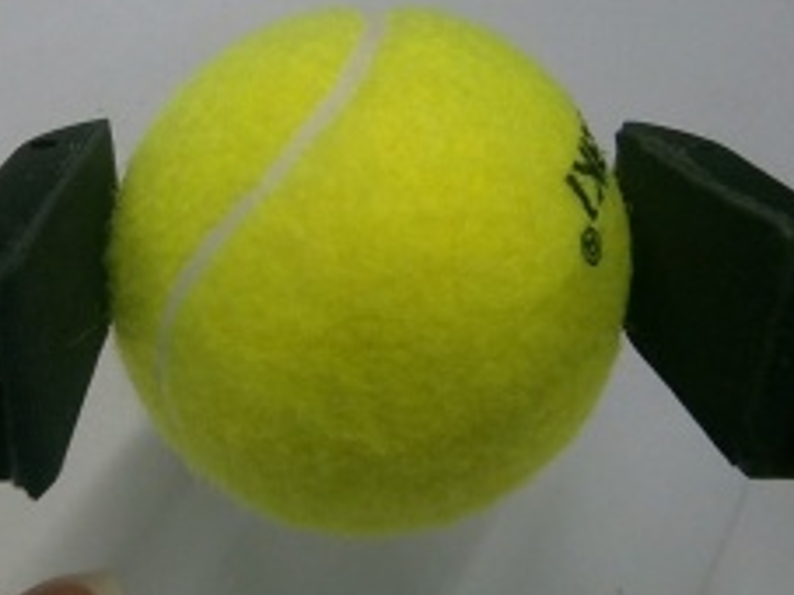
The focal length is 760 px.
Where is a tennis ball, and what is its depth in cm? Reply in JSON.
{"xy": [369, 250], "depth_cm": 8.2}
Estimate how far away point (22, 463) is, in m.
0.082
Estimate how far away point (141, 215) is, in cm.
9.6
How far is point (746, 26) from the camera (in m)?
0.237
